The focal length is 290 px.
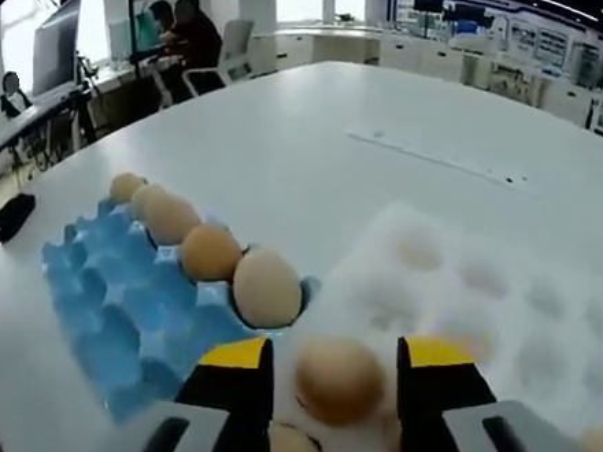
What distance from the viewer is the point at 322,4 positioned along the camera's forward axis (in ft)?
17.324

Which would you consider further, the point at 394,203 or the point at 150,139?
the point at 150,139

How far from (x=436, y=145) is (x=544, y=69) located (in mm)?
2867

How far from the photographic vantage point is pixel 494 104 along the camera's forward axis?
0.584 metres

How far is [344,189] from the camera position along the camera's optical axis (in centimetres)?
31.0

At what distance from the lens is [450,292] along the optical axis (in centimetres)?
16.1

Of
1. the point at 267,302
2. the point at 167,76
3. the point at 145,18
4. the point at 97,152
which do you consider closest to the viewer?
the point at 267,302

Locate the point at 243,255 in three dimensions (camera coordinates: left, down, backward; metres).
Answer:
(0.038, 0.020, -0.187)

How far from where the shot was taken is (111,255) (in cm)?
19.3

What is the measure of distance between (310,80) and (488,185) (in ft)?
1.928

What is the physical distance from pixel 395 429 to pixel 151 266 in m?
0.182

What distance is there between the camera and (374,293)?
0.541ft

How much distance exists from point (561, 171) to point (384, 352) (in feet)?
1.488

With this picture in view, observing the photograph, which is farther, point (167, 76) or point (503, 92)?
point (503, 92)

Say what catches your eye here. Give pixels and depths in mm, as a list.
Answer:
- blue egg tray (118,300): 154 mm
- white tray (537,317): 134 mm

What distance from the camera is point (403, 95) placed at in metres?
0.599

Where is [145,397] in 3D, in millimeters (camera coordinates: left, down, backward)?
(88, 96, -122)

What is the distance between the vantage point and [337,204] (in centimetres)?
29.1
